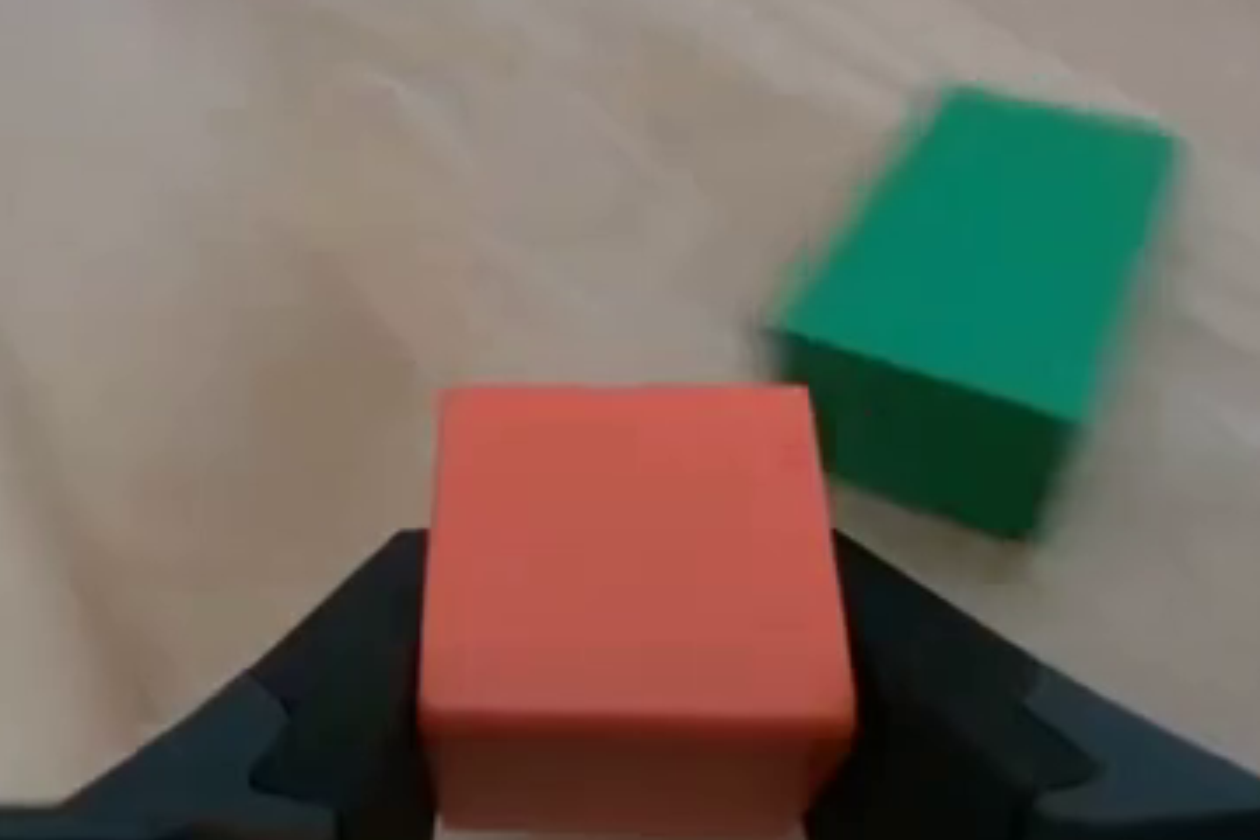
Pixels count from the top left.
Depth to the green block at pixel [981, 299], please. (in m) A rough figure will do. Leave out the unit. 0.11
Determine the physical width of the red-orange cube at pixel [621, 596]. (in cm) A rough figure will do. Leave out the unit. 3
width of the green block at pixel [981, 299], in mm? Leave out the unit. 29
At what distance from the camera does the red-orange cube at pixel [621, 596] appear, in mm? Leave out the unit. 80
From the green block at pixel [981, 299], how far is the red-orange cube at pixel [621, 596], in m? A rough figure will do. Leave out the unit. 0.06
